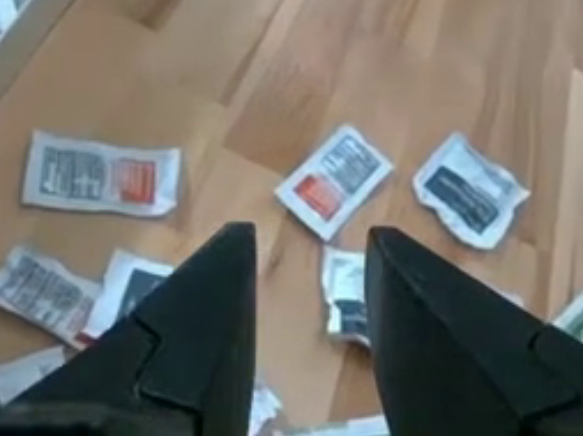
Along the viewing direction, how far away is the orange label at (132, 171)?
1: 31.9 centimeters
2: 15.9 centimeters
Answer:
1
Please estimate how far the orange label at (132, 171) lies from the white sachet at (86, 174).
1: 9.6 centimeters
2: 1.9 centimeters
3: 3.3 centimeters
4: 5.6 centimeters
Answer:
2
How much does the white sachet at (86, 174) measure along its longest side?
1: 3.9 centimeters
2: 6.2 centimeters
Answer:
2
